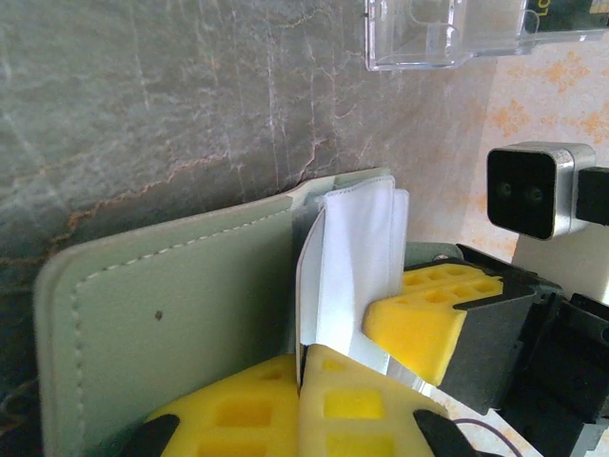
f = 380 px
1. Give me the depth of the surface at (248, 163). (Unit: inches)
3.6 inches.
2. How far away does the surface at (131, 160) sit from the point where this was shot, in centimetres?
6.3 centimetres.
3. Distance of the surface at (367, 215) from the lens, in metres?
0.143 metres.
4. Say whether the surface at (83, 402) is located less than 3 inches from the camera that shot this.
Yes.
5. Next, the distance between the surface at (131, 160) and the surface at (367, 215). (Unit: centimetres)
9.6 centimetres.
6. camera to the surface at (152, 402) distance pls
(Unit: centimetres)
6.7 centimetres.
